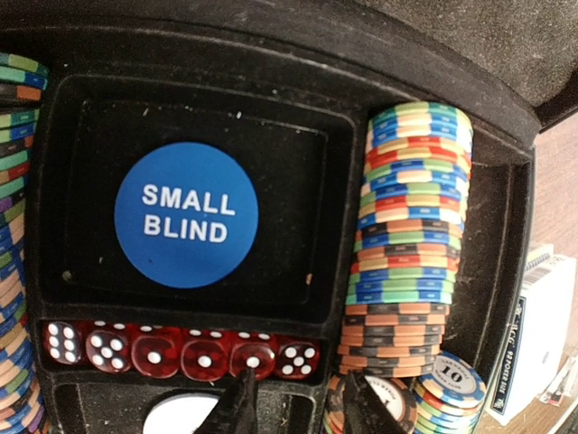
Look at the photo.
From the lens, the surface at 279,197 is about 106 mm away.
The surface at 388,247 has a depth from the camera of 88 mm.
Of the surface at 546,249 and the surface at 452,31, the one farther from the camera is the surface at 546,249.
